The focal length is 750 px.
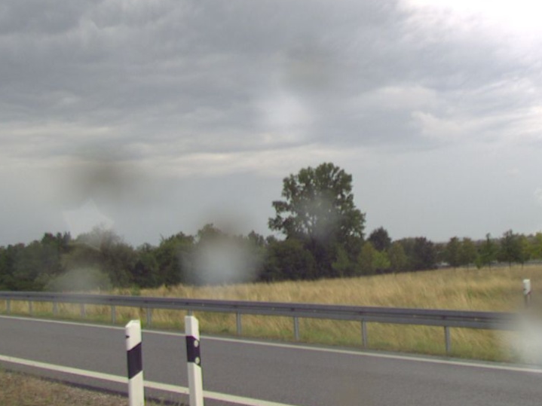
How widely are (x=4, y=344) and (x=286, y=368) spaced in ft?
25.0

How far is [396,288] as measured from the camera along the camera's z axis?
42.5 m

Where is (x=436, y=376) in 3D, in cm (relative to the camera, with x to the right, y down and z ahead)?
(231, 235, 1032)

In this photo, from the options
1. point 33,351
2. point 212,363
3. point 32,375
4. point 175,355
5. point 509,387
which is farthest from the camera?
point 33,351

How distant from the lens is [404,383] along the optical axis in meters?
9.75

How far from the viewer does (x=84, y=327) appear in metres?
20.9

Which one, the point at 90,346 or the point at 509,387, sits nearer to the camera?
the point at 509,387

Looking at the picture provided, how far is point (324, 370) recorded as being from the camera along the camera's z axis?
11.1 m

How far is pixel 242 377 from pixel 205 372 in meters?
0.75

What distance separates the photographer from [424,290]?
136 feet

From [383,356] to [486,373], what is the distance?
2.52 meters

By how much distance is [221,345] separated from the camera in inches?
592

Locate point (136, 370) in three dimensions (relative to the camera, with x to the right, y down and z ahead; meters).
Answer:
(-1.97, 2.41, 10.90)

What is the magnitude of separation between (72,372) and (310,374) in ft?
11.3

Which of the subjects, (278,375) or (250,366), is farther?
(250,366)

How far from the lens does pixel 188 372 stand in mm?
10732

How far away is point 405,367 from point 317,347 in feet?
11.0

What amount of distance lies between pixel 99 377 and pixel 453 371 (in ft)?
16.6

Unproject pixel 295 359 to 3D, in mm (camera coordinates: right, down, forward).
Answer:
(418, 2574, 12519)

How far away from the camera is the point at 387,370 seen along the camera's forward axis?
11.1 meters

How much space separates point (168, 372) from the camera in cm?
1083

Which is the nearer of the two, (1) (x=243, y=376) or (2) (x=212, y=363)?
(1) (x=243, y=376)

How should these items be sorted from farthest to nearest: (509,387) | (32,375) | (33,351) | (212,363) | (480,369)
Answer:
(33,351), (212,363), (480,369), (32,375), (509,387)
